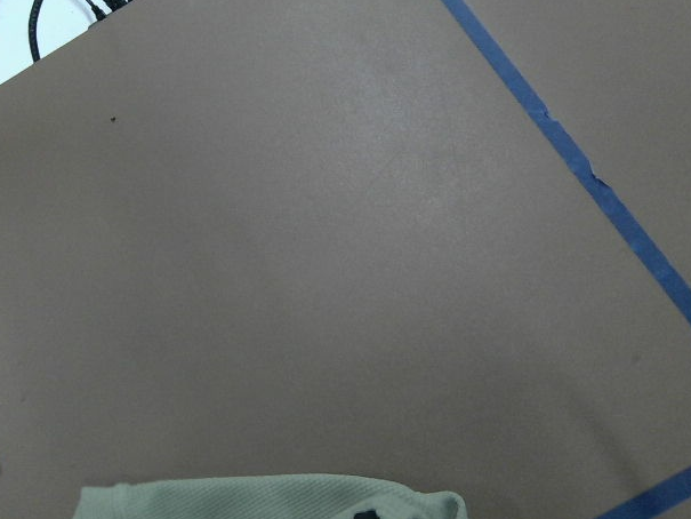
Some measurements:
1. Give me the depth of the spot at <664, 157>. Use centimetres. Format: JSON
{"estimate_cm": 26.3}
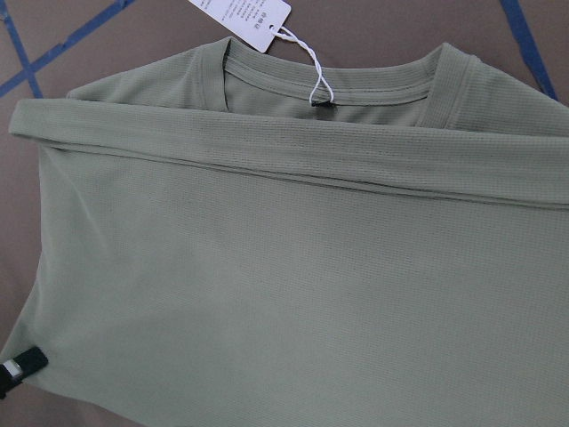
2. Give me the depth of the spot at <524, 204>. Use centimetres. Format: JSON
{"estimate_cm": 27.8}
